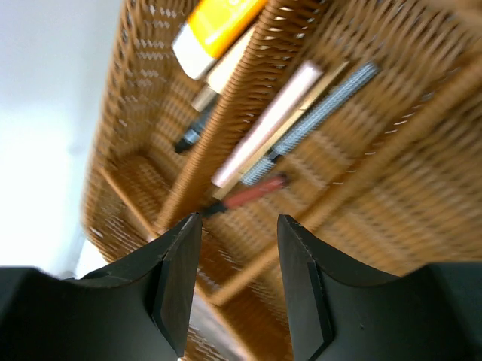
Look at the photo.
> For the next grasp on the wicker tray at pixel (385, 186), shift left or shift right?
right
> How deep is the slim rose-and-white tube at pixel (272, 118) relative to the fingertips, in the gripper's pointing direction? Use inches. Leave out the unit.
3.3
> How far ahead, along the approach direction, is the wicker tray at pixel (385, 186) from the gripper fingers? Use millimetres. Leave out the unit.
41
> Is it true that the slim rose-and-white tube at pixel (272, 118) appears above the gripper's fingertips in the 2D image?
yes
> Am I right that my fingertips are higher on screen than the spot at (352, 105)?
no
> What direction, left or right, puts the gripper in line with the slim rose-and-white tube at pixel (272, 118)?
right
